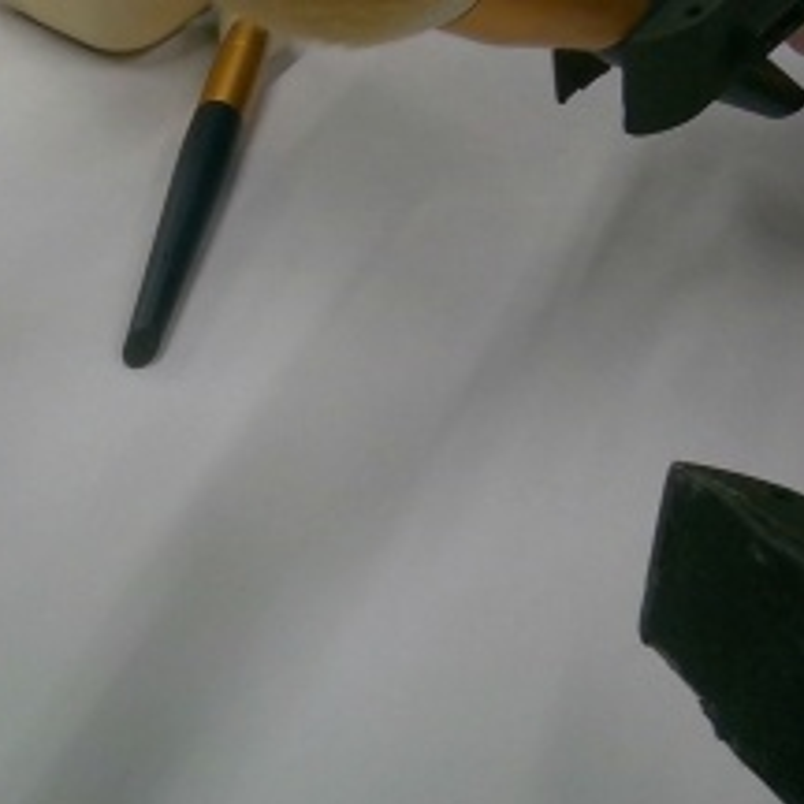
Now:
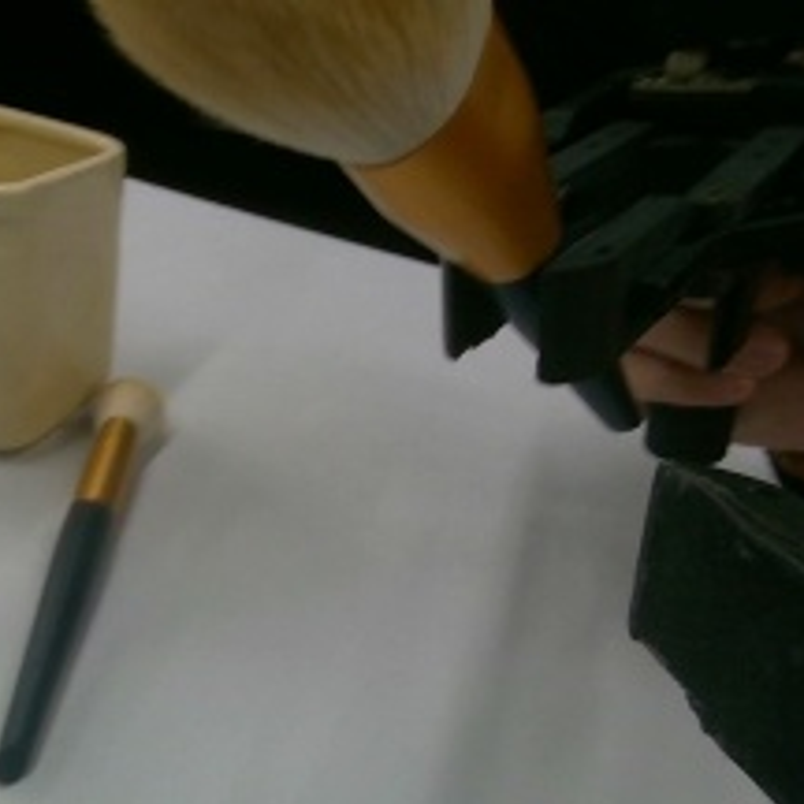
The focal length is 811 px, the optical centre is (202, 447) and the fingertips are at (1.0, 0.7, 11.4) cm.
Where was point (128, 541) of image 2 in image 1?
[255, 155]
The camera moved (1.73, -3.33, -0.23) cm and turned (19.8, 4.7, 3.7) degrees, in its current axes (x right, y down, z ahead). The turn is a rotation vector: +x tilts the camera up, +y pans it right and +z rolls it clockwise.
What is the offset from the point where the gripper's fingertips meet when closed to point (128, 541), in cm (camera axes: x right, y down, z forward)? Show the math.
In image 1: (255, 155)
Lens distortion: small
With the camera's turn undone = (255, 155) rotated by (-19.8, -4.7, -3.7) degrees = (178, 447)
Shift in y = 447 − 541 = -94 px
Pixels from centre = 447 − 447 = 0 px
Depth = (focal length × move down − pixels from centre × move ahead) ÷ shift = (811 × (-3.33) − 0 × (-0.23)) ÷ (-94) = (-2700.63 − 0) ÷ (-94) = -2700.63 ÷ (-94) = 28.7 cm
Right of the camera = (x − centre x) × depth ÷ focal length = (128 − 202) × 28.7 ÷ 811 = -2.6 cm
Down from the camera = (y − centre y) × depth ÷ focal length = (541 − 447) × 28.7 ÷ 811 = 3.3 cm
From the fingertips = (right, down, depth) − fingertips = (-2.6, 3.3, 28.7) − (1.0, 0.7, 11.4) = (-3.6, 2.6, 17.3) cm
Between the fingers? no
